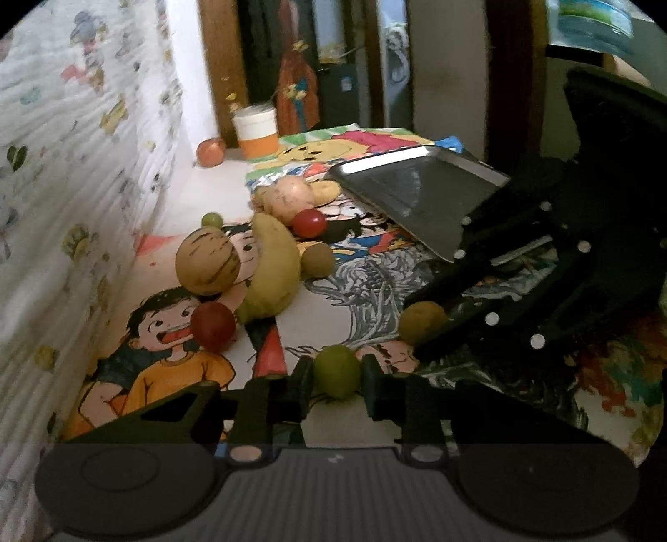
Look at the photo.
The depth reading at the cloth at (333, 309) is 20.9cm.
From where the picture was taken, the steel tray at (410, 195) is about 35.4cm away.
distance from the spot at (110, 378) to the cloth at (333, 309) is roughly 16.7cm
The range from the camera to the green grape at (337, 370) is 15.0cm.
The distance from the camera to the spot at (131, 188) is 24.1cm.
